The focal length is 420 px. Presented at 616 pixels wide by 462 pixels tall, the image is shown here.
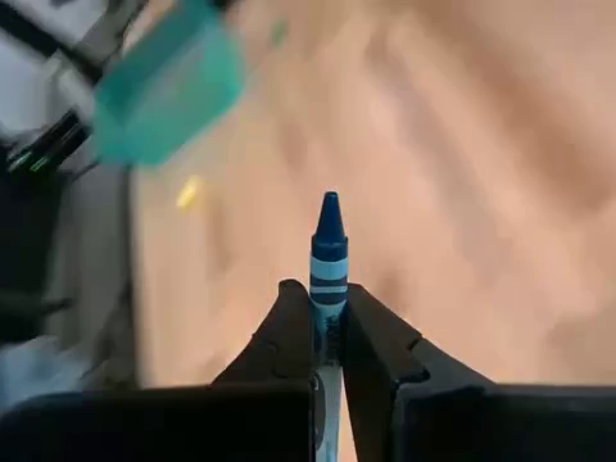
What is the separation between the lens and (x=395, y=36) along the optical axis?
1.188ft

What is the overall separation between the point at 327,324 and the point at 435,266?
0.698ft

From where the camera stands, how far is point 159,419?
0.111 ft

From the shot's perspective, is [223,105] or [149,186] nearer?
[223,105]

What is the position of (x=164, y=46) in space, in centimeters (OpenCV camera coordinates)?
(-17.5, -22.5, 50.1)

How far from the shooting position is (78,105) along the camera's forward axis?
1.748 feet

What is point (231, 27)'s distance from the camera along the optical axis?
1.687 feet

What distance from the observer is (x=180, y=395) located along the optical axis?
3.4cm

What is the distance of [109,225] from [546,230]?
0.476m

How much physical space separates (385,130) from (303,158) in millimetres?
78

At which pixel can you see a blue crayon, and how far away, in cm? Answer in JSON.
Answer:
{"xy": [327, 250], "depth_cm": 8.6}

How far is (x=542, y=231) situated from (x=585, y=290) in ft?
0.132

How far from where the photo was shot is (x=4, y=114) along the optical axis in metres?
2.332

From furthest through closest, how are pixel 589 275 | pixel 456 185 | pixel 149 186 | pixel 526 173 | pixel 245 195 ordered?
pixel 149 186, pixel 245 195, pixel 456 185, pixel 526 173, pixel 589 275

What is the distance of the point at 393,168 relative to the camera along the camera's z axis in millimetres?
319

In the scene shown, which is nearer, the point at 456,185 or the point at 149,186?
the point at 456,185

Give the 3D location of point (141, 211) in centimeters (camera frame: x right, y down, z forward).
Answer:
(-19.8, -2.4, 48.7)

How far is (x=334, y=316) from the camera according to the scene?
3.46 inches
